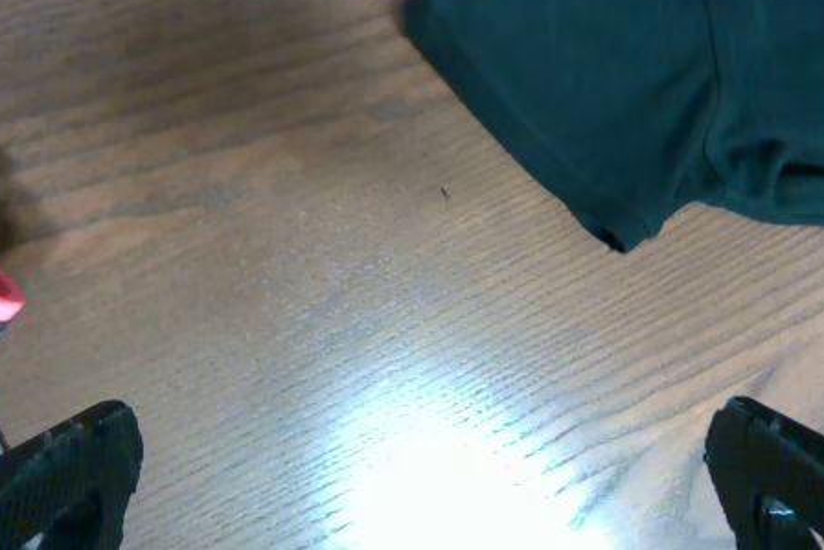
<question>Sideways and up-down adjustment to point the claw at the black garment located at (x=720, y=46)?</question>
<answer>14.5 cm right, 2.0 cm up</answer>
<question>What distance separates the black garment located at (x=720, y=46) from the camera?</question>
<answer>roughly 29.2 cm</answer>
